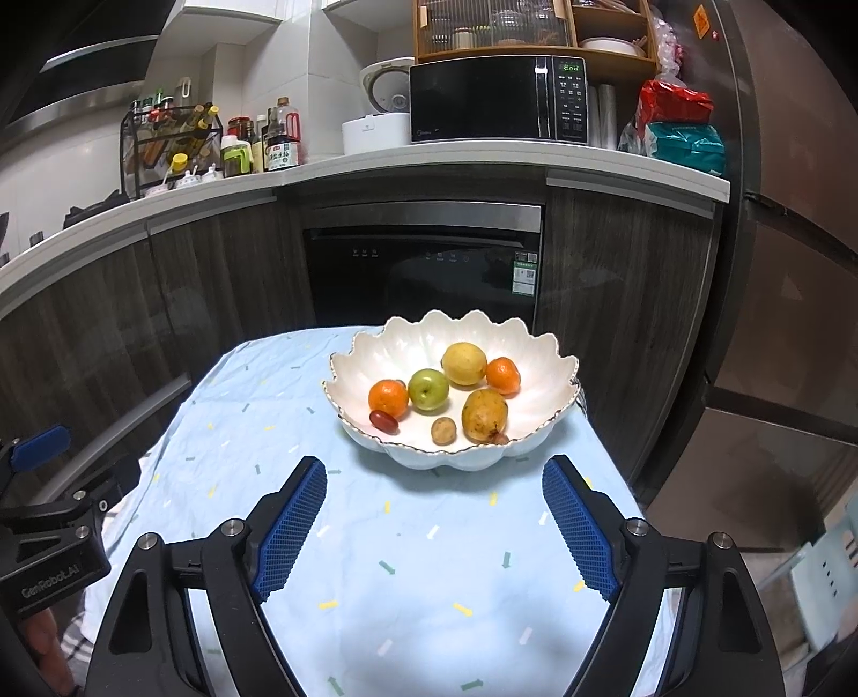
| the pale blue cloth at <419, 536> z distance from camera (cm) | 25.2 |
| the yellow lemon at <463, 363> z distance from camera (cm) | 39.7 |
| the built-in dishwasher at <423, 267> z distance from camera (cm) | 67.2 |
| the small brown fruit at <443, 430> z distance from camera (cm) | 32.9 |
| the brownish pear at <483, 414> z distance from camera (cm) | 32.7 |
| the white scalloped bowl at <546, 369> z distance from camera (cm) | 39.1 |
